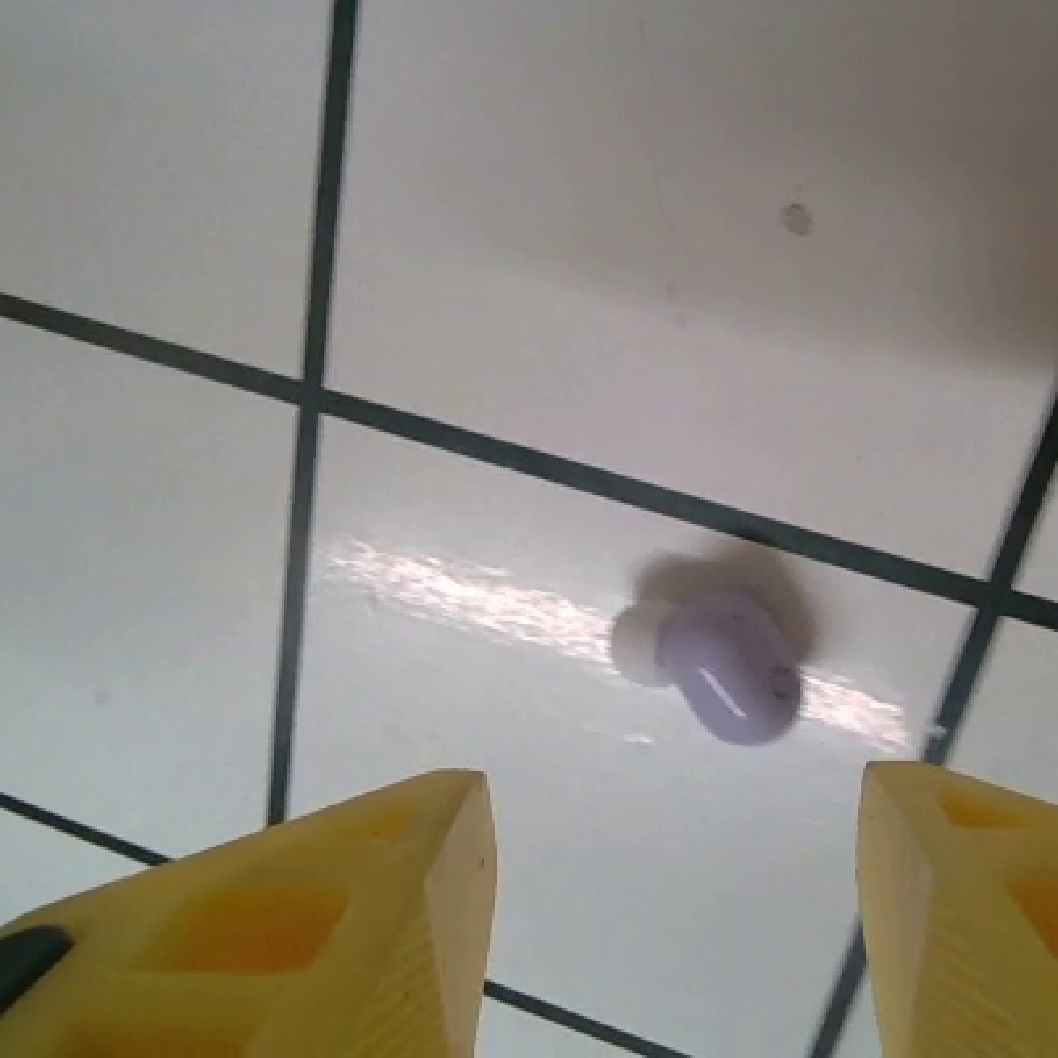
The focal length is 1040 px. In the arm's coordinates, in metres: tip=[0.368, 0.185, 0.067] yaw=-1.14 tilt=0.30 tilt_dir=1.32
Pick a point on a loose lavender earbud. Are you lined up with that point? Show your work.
Loose lavender earbud: pixel (725, 661)
Going straight down, the gripper lands at: (754, 606)
Error right in the picture ≈ -0.003 m
Error up in the picture ≈ -0.006 m
Picture right, in the arm's axes = (cos(yaw), sin(yaw)) = (cos(-1.14), sin(-1.14)) = (0.418, -0.909)
Picture up, in the arm's axes = (-sin(yaw), cos(yaw)) = (0.909, 0.418)
Move = error right × picture right + error up × picture up = -0.003 × (0.418, -0.909) + (-0.006) × (0.909, 0.418) = (-0.007, 0.000) m
New position = tip + move = (0.368, 0.185) + (-0.007, 0.000) = (0.361, 0.185) m
Length of the move = √((-0.007)² + 0.000²) = 0.007 m
Lined up (within 0.02 m)? 0.007 < 0.02, so yes
